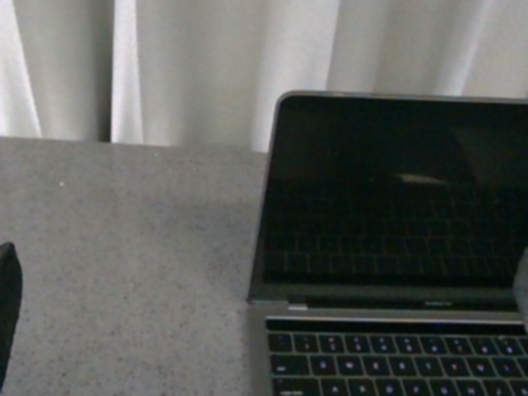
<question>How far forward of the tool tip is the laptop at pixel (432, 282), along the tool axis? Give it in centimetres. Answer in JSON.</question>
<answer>{"estimate_cm": 24.3}</answer>
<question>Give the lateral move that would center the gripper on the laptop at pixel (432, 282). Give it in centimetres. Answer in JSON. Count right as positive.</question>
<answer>{"right_cm": 15.4}</answer>
